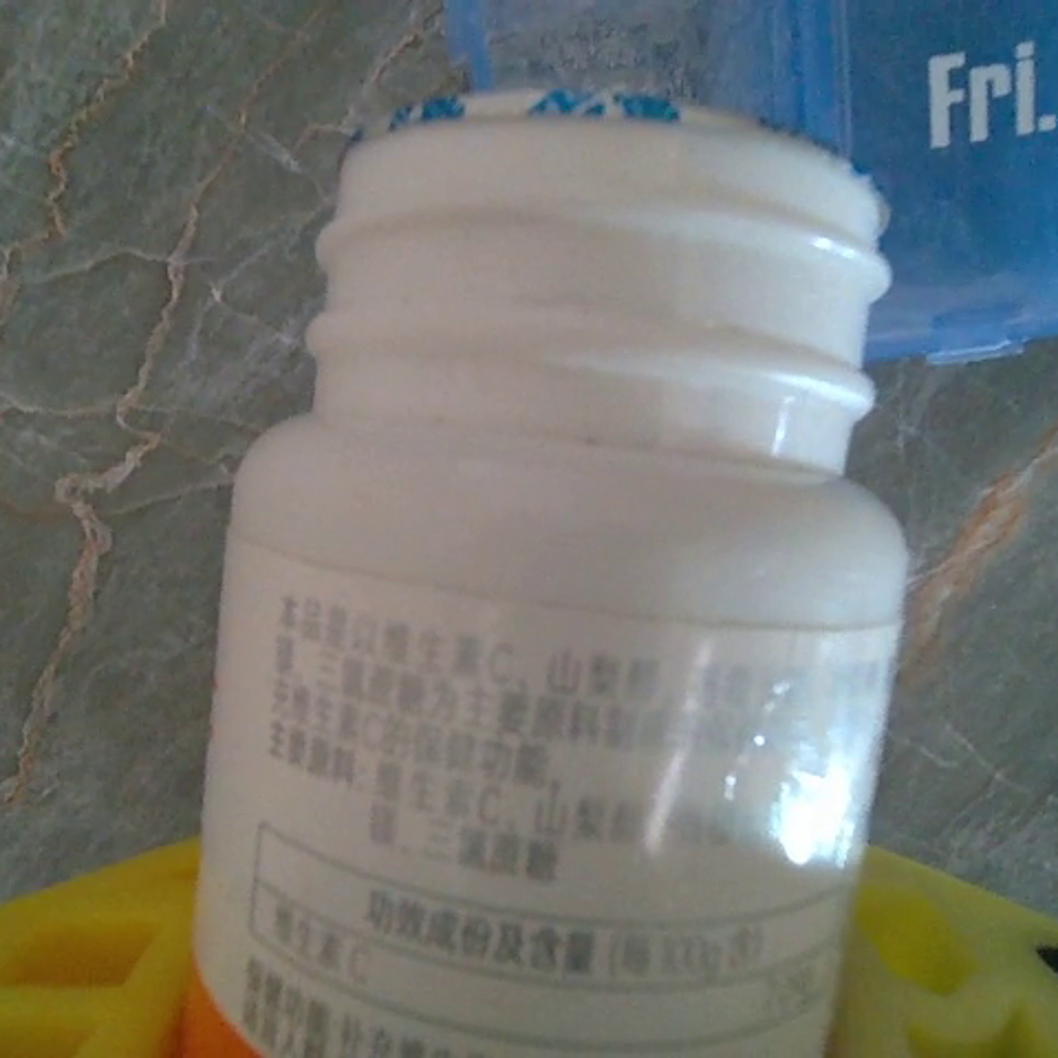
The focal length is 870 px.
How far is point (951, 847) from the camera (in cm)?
11.5
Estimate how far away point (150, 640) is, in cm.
10.7
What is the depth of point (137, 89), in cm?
9.2
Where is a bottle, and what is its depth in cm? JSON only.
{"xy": [563, 589], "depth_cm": 4.9}
